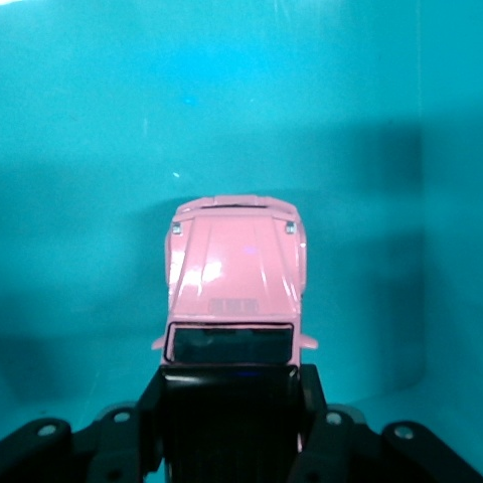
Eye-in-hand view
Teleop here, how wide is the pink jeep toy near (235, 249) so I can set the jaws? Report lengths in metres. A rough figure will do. About 0.05 m across.
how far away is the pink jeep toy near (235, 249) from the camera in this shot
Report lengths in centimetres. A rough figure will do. The pink jeep toy near (235, 249) sits about 15 cm away.
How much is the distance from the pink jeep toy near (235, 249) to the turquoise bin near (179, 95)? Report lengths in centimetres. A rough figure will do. About 7 cm.
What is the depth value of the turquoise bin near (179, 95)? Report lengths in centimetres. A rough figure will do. Roughly 16 cm.
